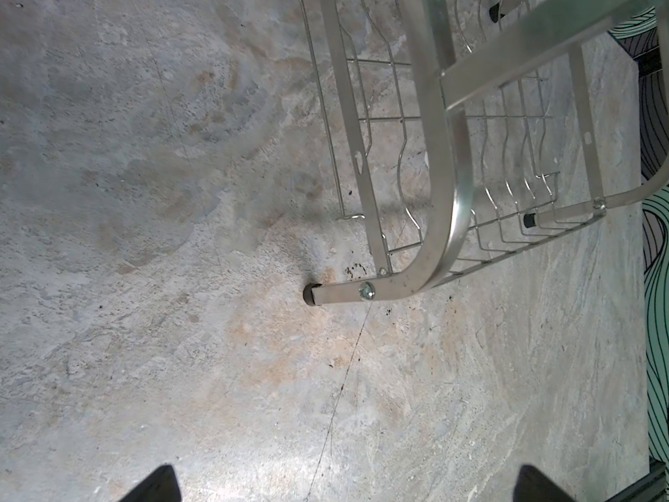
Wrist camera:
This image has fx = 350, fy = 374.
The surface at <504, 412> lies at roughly 0.370 metres from the camera.
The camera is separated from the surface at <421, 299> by 0.320 metres.
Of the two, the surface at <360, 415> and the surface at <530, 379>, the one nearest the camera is the surface at <360, 415>.
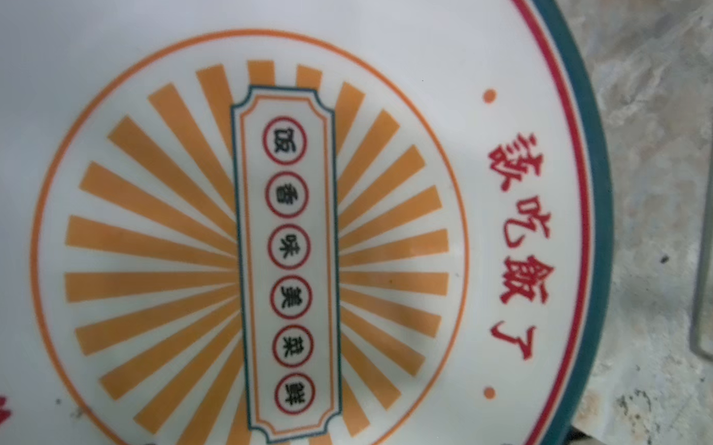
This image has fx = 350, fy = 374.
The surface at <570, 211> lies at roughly 0.129 metres from the camera.
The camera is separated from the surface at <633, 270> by 0.153 metres.
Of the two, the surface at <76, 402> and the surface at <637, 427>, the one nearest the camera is the surface at <76, 402>.
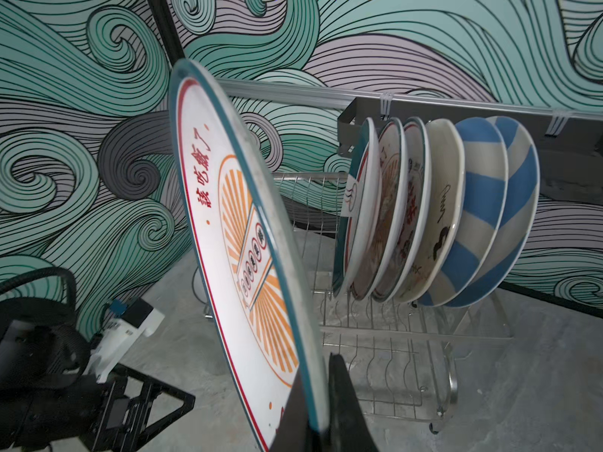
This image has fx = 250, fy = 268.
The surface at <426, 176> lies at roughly 0.202 metres from the camera.
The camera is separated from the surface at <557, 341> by 0.496 metres.
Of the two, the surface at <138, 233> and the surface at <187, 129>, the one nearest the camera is the surface at <187, 129>.
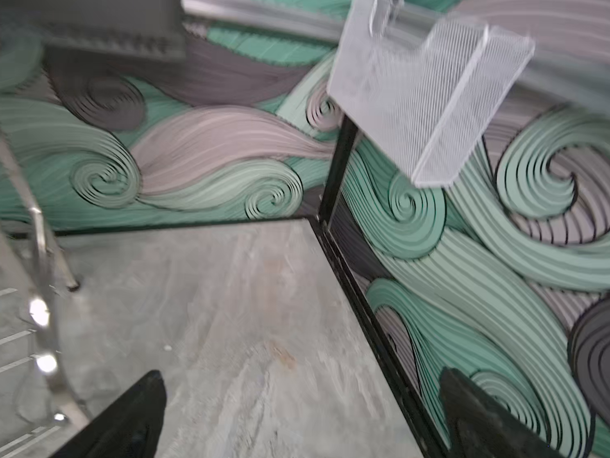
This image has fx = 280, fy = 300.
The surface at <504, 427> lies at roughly 0.069 metres from the camera.
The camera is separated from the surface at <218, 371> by 0.394 metres.
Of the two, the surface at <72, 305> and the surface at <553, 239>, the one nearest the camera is the surface at <553, 239>.
